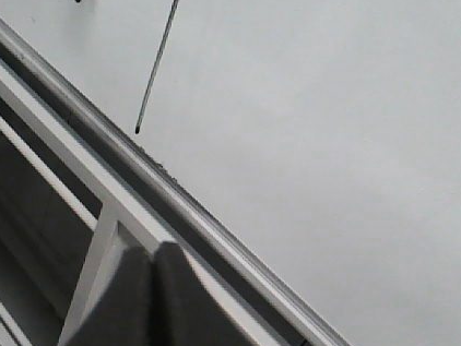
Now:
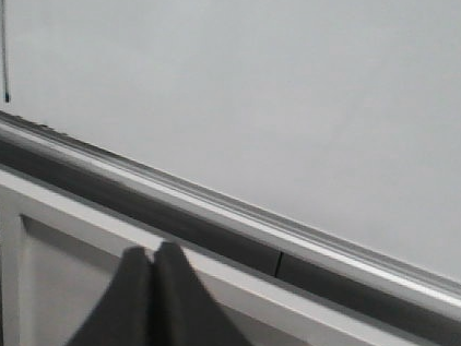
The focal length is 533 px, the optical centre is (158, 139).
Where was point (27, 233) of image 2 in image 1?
[118, 234]
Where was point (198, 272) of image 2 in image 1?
[249, 333]
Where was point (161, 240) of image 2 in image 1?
[226, 293]
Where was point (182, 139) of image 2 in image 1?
[273, 231]
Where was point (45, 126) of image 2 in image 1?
[161, 166]
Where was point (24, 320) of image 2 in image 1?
[93, 294]
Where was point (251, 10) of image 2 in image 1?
[370, 166]
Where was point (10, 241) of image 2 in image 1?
[103, 234]
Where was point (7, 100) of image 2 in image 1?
[136, 132]
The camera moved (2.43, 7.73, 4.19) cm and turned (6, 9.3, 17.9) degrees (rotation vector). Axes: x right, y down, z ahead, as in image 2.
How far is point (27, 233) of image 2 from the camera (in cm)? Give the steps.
Same point in image 1: (118, 234)
Lens distortion: small
Corrected for the turn = (118, 234) rotated by (-6, -9.3, -17.9) degrees = (70, 317)
Parallax in y = 317 - 233 = 84 px
Pixels from centre = 317 - 139 = 178 px
Depth = (focal length * move down - pixels from centre * move ahead) / parallax = (533 * 7.73 - 178 * 4.19) / 84 = (4120.09 - 745.82) / 84 = 3374.27 / 84 = 40.2 cm
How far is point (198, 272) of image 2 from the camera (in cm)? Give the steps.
Same point in image 1: (249, 333)
Lens distortion: small
Corrected for the turn = (249, 333) rotated by (-6, -9.3, -17.9) degrees = (230, 367)
Parallax in y = 367 - 272 = 95 px
Pixels from centre = 367 - 139 = 228 px
Depth = (focal length * move down - pixels from centre * move ahead) / parallax = (533 * 7.73 - 228 * 4.19) / 95 = (4120.09 - 955.32) / 95 = 3164.77 / 95 = 33.3 cm
